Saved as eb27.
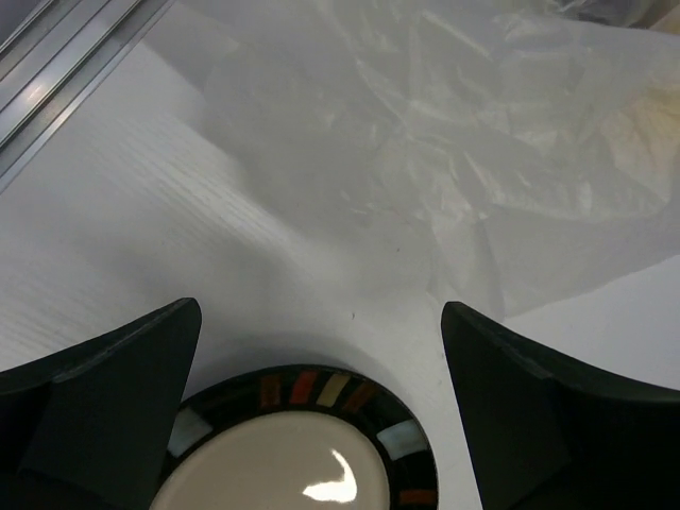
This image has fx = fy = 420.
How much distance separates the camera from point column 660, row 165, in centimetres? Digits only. 39.5
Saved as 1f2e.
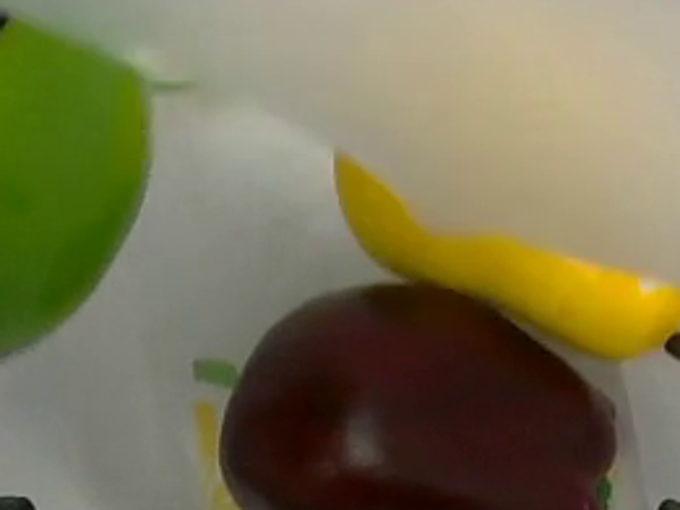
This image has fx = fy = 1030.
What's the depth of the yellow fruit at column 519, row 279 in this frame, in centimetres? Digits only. 25.2
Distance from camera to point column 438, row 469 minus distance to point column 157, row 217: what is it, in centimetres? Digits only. -10.1
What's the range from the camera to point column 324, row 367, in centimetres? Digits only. 21.7
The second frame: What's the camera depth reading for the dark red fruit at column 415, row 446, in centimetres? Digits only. 20.6
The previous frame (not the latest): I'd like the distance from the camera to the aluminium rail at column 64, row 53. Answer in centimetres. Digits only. 21.1
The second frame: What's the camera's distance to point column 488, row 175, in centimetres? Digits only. 27.9
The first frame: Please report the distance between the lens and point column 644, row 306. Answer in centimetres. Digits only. 39.8
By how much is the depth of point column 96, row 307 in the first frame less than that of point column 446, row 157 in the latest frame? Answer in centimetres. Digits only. 6.4
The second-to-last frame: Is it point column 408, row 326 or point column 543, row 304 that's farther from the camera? point column 543, row 304
